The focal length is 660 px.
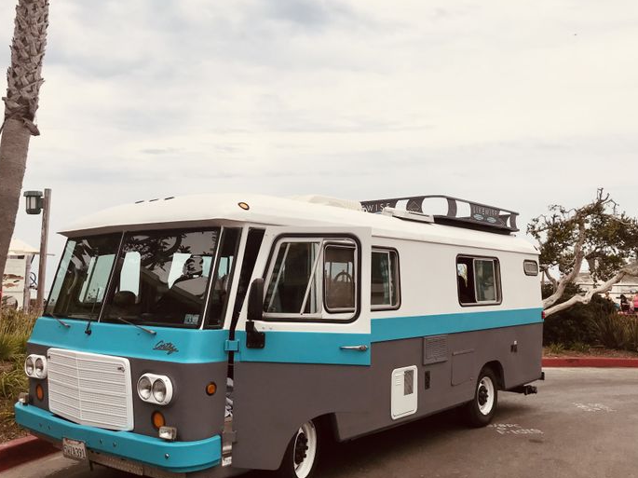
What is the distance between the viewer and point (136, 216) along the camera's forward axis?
5731 millimetres

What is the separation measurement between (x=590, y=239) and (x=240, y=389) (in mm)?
14366

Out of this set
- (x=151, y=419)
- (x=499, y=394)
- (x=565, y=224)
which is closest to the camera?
(x=151, y=419)

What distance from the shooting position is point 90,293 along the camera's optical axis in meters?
5.84

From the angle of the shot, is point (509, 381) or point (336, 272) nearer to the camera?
point (336, 272)

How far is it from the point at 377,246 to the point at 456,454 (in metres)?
2.61

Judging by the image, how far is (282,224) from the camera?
221 inches

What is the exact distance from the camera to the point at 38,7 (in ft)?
39.9

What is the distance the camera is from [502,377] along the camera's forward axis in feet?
29.1

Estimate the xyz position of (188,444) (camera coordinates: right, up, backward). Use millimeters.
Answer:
(-934, -1475, -4815)

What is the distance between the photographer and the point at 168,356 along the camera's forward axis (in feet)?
16.3

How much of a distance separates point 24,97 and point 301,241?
8.25 m

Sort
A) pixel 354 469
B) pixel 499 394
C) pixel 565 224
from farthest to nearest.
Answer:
pixel 565 224 > pixel 499 394 > pixel 354 469

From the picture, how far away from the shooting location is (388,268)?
6.71 meters

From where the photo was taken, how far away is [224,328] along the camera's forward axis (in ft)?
16.9

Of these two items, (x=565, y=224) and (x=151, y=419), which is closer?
(x=151, y=419)

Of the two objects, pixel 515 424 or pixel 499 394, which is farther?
pixel 499 394

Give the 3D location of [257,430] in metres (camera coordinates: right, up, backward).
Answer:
(-0.48, -1.50, -5.24)

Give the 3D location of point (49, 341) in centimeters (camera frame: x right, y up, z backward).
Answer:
(-235, -89, -588)

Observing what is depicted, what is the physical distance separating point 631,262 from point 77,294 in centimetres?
1604

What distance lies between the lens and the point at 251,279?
536 cm

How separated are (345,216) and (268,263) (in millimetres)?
1305

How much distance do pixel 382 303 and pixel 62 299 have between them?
300cm
